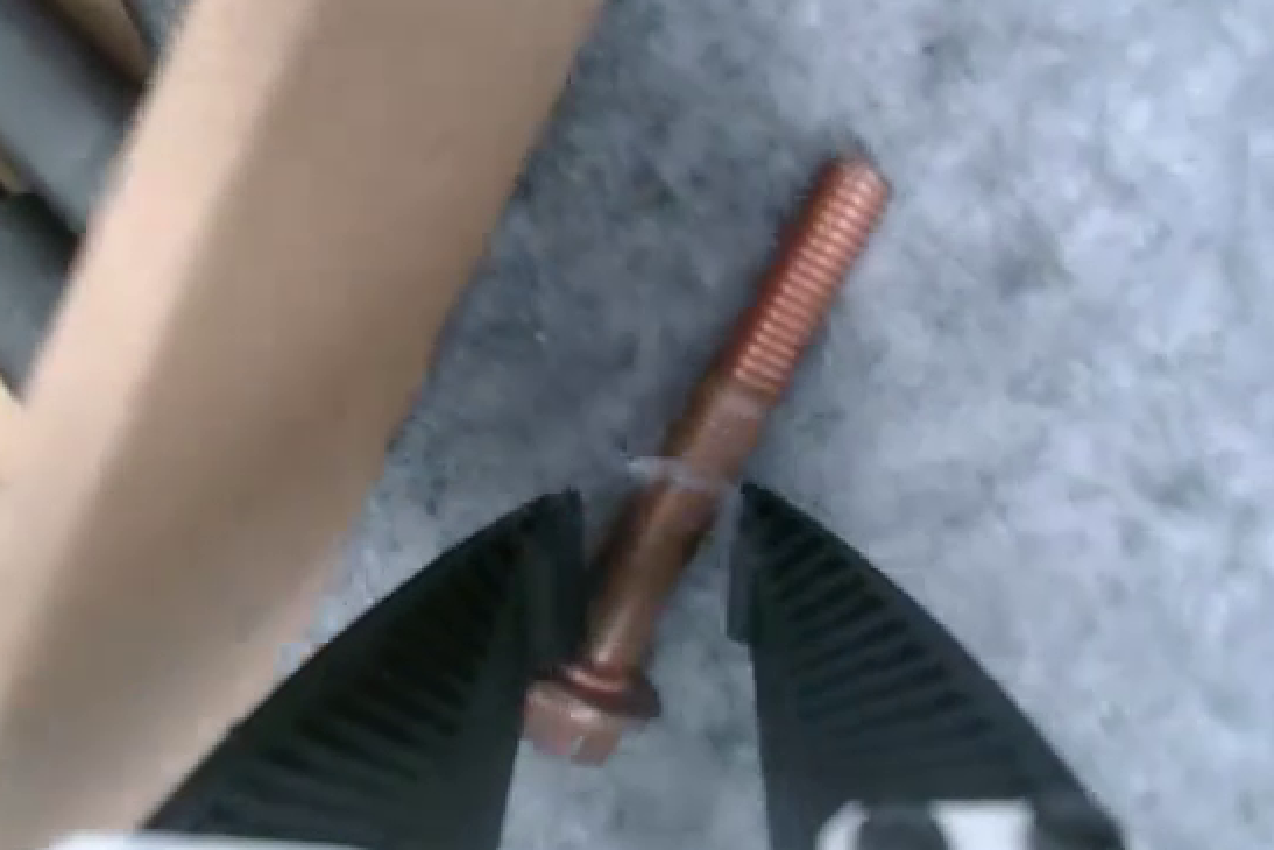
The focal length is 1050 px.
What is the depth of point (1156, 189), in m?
0.118
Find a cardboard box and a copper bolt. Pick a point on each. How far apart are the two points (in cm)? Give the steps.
Cardboard box: at (296, 322), depth ≈ 8.4 cm
Copper bolt: at (720, 394), depth ≈ 11.9 cm
Gap across the image ≈ 3.7 cm
Depth gap = 11.9 - 8.4 = 3.5 cm
Total distance = sqrt(gap across the image^2 + depth gap^2) = sqrt(3.7^2 + 3.5^2) = 5.1 cm
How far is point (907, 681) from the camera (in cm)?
9.3
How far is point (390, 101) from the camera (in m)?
0.079
